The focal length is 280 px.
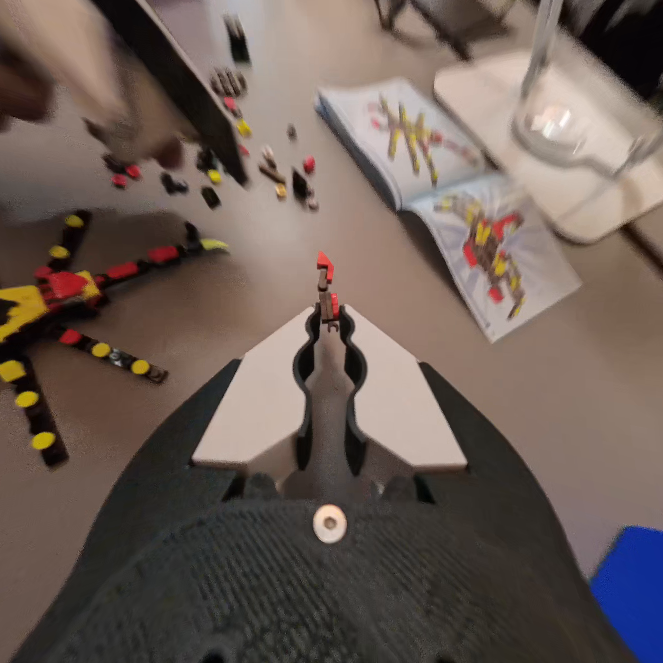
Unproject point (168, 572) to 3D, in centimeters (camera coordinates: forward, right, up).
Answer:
(4.4, -2.6, -3.8)

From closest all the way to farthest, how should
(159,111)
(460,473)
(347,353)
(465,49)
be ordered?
(460,473) → (347,353) → (159,111) → (465,49)

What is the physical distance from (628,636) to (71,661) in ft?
0.689

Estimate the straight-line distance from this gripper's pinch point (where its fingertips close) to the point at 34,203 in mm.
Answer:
217

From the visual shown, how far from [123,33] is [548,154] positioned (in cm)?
33.0

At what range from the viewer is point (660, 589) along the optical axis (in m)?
0.130

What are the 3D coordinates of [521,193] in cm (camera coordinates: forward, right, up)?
(22.7, 15.5, 11.3)

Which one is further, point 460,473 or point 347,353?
point 347,353

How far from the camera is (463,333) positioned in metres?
0.200

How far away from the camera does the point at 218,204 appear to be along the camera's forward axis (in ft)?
0.678

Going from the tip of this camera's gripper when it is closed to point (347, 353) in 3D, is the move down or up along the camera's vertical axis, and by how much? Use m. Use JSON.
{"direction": "down", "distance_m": 0.023}

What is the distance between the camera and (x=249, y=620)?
0.130 ft

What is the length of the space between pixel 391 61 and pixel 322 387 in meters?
0.349

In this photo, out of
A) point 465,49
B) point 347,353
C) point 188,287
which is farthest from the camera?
point 465,49

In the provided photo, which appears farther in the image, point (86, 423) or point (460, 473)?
point (86, 423)

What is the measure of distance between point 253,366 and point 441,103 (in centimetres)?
33.9

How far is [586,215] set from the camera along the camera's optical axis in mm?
250

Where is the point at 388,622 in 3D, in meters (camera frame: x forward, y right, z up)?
(0.039, 0.008, -0.041)

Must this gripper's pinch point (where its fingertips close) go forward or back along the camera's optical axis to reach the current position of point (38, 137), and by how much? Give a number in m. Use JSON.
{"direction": "forward", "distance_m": 0.053}

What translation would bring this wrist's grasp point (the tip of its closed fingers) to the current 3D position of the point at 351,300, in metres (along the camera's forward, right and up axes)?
(0.044, 0.014, 0.008)

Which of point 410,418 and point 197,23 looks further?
point 197,23

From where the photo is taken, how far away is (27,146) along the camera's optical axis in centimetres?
20.2

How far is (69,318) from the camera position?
16.7cm

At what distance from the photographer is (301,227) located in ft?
0.692

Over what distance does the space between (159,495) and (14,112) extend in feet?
0.609

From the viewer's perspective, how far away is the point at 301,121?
24.8cm
